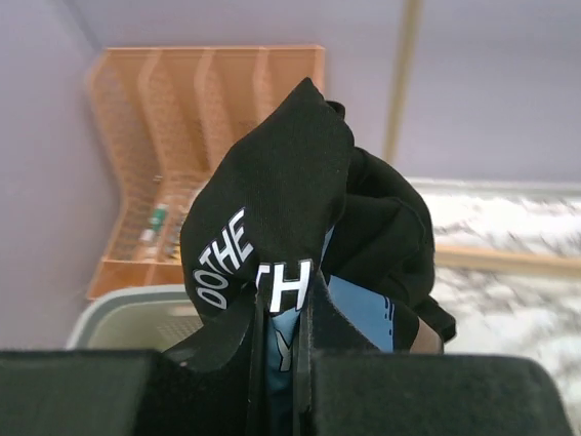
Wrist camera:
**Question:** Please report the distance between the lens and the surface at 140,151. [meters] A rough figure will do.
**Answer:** about 0.71 meters

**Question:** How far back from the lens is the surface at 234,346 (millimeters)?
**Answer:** about 78 millimeters

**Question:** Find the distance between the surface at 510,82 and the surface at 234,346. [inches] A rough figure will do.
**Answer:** about 25 inches

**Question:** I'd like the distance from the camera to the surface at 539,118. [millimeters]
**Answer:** about 625 millimeters

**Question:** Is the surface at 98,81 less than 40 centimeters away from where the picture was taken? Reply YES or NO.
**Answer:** NO

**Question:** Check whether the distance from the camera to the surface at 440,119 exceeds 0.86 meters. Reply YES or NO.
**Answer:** NO

